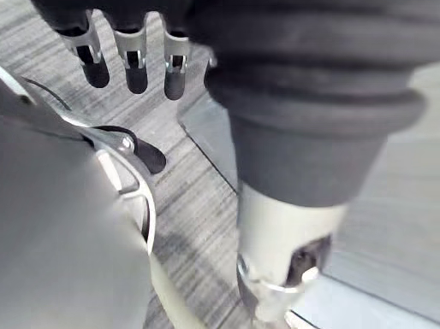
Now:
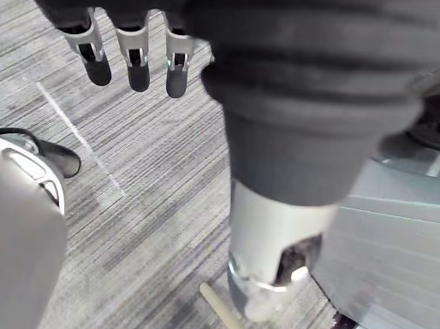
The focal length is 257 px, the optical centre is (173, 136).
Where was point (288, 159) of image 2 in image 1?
on the gripper
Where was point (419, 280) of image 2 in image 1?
hidden
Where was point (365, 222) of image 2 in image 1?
hidden
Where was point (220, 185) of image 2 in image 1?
[151, 120]
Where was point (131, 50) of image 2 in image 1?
on the gripper
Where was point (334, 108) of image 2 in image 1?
on the gripper
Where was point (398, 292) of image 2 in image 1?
hidden
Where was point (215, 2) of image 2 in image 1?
on the gripper
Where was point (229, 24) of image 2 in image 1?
on the gripper
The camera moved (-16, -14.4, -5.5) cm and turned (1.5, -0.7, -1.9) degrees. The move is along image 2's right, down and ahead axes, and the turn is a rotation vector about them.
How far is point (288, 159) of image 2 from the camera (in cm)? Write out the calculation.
Same point in image 1: it moves with the camera, so can't triangulate
Depth ~ 5.8 cm
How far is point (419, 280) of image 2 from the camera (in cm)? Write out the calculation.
Same point in image 1: hidden, so can't triangulate
Depth ~ 42.3 cm
